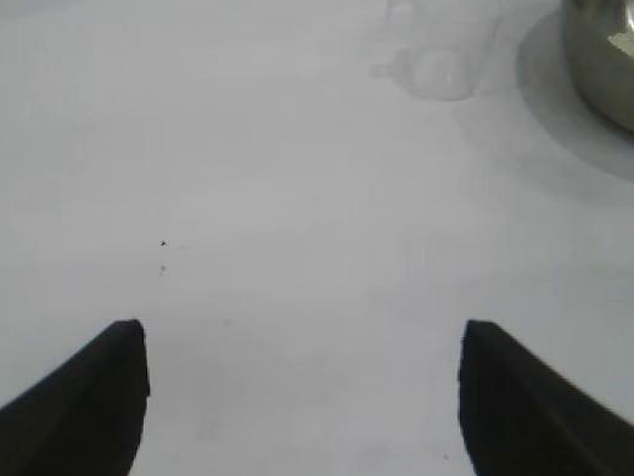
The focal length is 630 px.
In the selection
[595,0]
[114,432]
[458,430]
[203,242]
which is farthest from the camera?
[595,0]

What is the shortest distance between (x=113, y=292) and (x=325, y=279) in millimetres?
133

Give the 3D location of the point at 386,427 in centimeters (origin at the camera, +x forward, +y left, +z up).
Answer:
(34.3, -3.7, -10.2)

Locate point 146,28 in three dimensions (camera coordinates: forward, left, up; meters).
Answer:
(0.534, 0.146, 0.180)

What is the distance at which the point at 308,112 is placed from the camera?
1.562ft

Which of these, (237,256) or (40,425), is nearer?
(40,425)

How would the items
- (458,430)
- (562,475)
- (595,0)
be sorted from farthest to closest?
1. (595,0)
2. (458,430)
3. (562,475)

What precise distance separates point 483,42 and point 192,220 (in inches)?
9.61

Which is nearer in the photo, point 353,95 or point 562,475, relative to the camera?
point 562,475

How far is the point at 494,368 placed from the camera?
0.344 feet

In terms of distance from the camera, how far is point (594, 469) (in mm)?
74

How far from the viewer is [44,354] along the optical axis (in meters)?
0.370

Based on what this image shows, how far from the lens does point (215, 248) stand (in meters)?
0.409

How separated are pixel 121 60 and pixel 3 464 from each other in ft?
1.605

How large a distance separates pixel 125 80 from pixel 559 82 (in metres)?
0.340

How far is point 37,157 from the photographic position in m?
0.456

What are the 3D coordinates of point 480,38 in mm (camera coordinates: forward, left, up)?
(454, -117, 144)

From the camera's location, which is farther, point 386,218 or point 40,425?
point 386,218

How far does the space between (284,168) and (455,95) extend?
5.75 inches

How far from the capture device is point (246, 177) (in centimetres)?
44.2

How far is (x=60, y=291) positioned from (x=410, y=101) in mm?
284

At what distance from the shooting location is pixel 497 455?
0.105 meters

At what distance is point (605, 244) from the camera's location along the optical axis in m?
0.406
